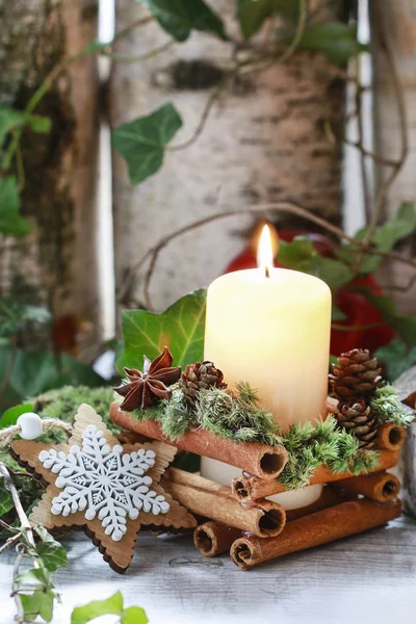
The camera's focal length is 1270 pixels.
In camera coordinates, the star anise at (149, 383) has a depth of 0.617 m.
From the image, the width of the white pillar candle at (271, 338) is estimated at 0.063 m.
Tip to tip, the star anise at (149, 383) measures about 0.035 m.
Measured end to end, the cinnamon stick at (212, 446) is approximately 0.084 m.
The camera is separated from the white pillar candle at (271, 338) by 0.606 m.
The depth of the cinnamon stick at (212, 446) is 0.603 m.
